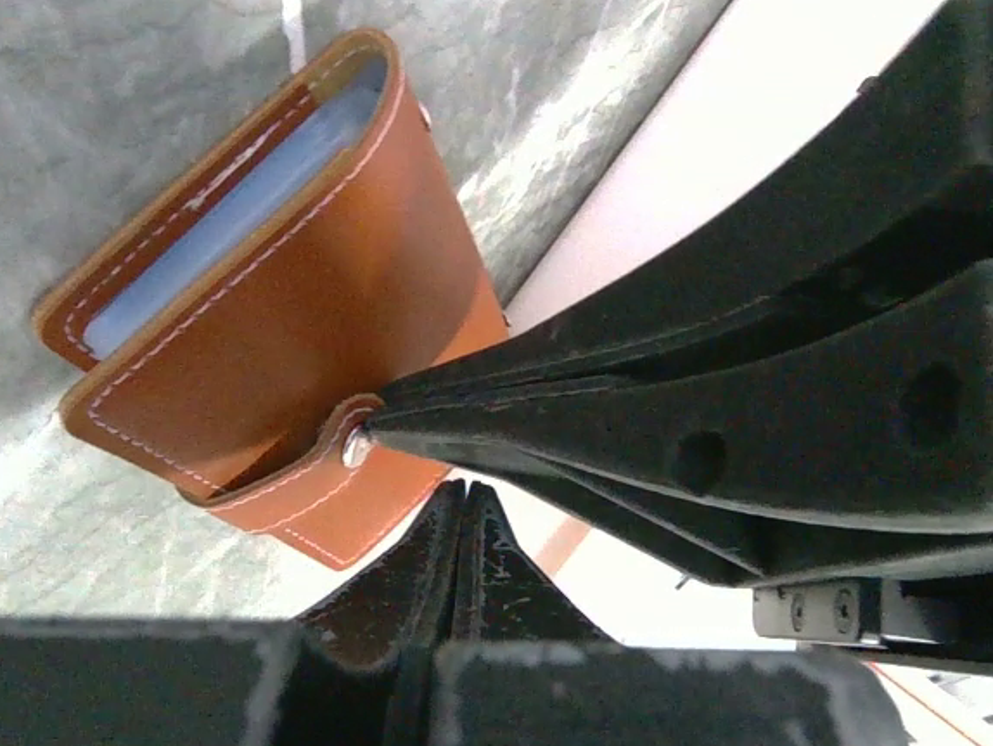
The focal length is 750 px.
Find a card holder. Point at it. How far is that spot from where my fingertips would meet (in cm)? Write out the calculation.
Where the fingertips would meet: at (468, 497), depth ≈ 14.9 cm
Card holder: at (284, 288), depth ≈ 11.6 cm
Ahead = object depth − fingertip depth = 11.6 − 14.9 = -3.3 cm
Right of the fingertips ≈ -2.7 cm
Down from the fingertips ≈ -3.6 cm
Total distance = √(ahead² + right² + down²) = √((-3.3)² + (-2.7)² + (-3.6)²) = 5.6 cm
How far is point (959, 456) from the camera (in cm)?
6.1
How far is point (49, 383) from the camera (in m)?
0.120
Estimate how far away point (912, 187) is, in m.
0.072
